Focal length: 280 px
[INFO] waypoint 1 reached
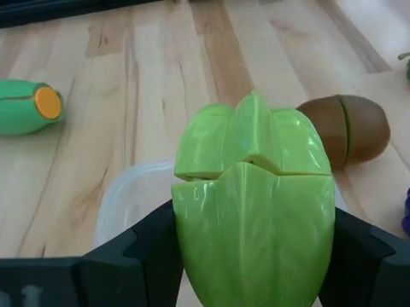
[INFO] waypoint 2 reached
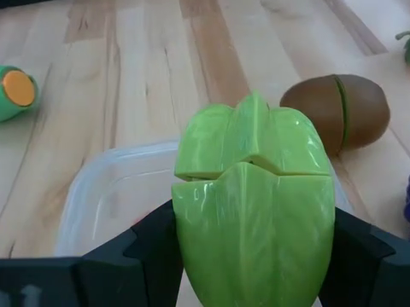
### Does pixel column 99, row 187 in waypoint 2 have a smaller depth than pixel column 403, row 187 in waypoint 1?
Yes

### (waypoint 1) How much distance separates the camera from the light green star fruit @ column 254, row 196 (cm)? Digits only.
7.2

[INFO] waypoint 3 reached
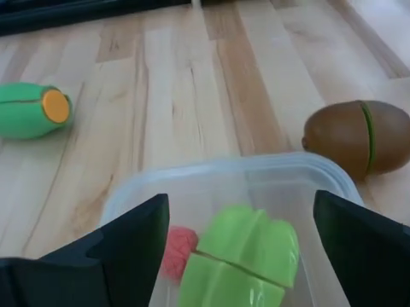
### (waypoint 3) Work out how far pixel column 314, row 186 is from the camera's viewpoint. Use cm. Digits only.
13.9

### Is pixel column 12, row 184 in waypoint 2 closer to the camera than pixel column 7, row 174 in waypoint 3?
Yes

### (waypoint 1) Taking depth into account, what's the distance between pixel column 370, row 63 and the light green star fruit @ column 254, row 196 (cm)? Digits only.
26.3

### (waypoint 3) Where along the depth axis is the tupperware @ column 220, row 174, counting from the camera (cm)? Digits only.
14.4

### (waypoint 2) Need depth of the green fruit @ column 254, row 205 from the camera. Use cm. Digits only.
7.1

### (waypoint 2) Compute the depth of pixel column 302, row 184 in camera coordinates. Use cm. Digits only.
7.5

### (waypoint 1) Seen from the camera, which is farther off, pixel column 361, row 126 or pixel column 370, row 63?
pixel column 370, row 63

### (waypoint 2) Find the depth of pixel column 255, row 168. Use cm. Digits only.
7.4

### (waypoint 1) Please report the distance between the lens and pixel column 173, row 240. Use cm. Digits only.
7.8

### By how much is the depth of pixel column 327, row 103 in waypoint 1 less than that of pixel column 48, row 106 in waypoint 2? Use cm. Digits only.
6.9

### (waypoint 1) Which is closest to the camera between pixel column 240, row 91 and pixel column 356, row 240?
pixel column 356, row 240

